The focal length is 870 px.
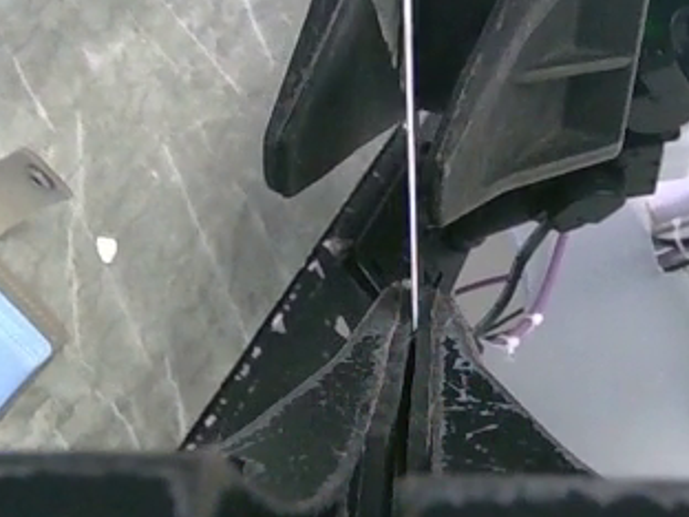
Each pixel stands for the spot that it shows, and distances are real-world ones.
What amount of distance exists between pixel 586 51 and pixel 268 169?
0.269ft

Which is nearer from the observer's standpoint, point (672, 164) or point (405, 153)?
point (672, 164)

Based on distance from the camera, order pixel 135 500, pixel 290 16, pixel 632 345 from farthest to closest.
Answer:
pixel 632 345 > pixel 290 16 > pixel 135 500

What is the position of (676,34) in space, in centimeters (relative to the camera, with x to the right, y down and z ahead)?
(12.3, -8.3, 30.4)

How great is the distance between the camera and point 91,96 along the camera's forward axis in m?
0.362

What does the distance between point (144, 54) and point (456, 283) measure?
226mm

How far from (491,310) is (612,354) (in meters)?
0.181

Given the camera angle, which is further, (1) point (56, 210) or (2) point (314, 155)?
(1) point (56, 210)

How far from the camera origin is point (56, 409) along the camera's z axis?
1.034ft

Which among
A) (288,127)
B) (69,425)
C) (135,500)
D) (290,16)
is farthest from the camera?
(290,16)

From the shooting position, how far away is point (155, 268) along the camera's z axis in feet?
1.185

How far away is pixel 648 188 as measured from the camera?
1.422ft

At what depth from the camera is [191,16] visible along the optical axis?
416 millimetres

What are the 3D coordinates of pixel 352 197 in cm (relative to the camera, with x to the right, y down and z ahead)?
(0.5, -3.3, 46.8)

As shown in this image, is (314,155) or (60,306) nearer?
(314,155)

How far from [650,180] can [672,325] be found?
1.244 ft

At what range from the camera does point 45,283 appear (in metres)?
0.325

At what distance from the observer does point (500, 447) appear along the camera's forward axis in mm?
81

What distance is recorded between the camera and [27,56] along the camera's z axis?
1.132ft

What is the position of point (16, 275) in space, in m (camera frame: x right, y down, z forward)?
(-0.111, 0.005, 0.314)

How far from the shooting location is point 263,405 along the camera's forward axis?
15.02 inches

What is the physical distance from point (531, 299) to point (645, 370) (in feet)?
0.594

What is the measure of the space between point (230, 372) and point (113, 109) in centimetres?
11.9
